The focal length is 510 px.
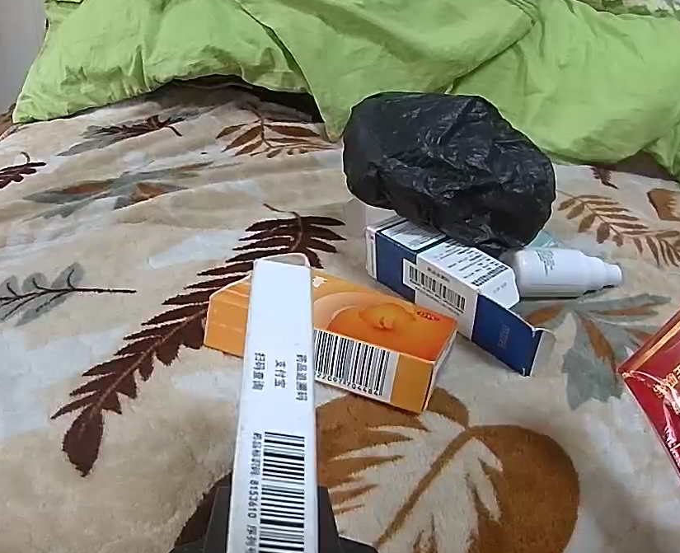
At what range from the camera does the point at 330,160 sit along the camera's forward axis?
451 mm

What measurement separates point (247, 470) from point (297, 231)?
0.259m

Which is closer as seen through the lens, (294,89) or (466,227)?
(466,227)

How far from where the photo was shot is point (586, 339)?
25.9 cm

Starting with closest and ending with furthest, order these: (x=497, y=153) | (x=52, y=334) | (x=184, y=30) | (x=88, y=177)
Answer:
(x=52, y=334) → (x=497, y=153) → (x=88, y=177) → (x=184, y=30)

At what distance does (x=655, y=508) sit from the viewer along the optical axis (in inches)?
6.20

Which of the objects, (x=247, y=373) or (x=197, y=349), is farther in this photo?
(x=197, y=349)

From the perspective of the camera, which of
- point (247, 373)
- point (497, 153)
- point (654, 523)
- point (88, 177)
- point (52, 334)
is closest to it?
point (247, 373)

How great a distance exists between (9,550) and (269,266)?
0.122 meters

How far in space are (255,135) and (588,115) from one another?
40.9 cm

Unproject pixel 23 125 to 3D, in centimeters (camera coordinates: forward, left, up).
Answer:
(57.2, 41.4, 22.6)

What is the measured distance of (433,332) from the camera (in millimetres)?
207

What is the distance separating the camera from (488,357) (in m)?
0.236

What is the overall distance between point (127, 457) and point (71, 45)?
63.5 cm

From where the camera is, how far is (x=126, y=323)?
0.230 m

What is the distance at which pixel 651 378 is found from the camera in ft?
0.481

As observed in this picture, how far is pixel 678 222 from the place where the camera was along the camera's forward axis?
0.456m

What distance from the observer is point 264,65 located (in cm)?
51.2

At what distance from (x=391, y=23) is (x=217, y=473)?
511mm

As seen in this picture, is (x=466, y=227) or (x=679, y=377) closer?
(x=679, y=377)

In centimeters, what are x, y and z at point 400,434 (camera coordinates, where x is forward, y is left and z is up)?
(18.4, -2.4, -5.9)

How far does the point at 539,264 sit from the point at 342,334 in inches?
5.57

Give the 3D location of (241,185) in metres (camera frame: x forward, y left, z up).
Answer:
(0.384, 0.074, 0.071)
